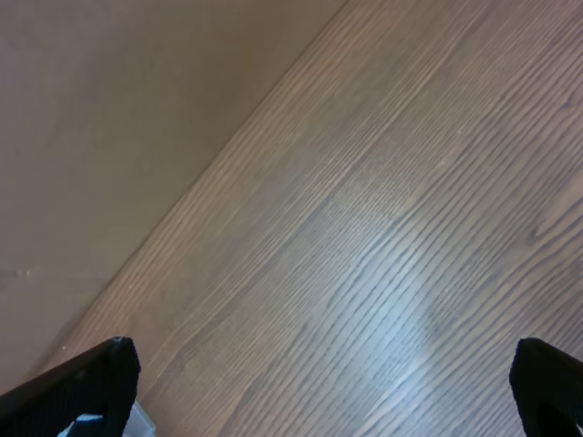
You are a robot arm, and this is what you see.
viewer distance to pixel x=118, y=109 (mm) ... 414
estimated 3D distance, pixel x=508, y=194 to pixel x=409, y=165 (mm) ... 114
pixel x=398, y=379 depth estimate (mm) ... 424
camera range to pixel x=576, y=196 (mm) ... 394
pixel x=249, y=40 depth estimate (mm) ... 473
